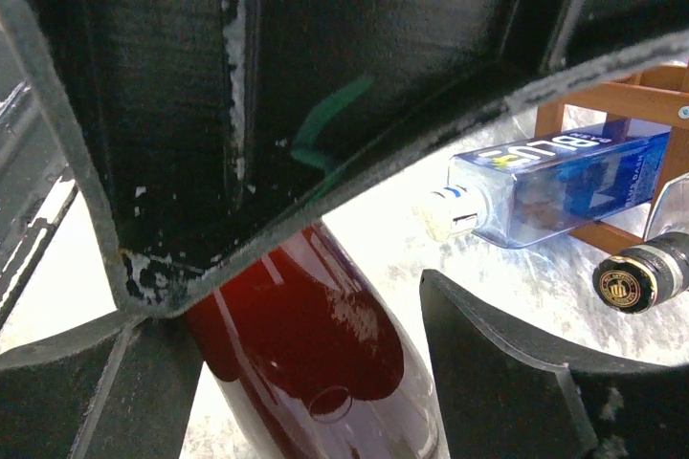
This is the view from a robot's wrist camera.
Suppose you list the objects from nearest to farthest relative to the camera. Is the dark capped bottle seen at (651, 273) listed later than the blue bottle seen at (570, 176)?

No.

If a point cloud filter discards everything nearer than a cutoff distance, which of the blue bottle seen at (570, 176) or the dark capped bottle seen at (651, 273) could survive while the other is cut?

The blue bottle.

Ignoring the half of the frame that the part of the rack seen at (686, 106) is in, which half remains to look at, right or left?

Left.

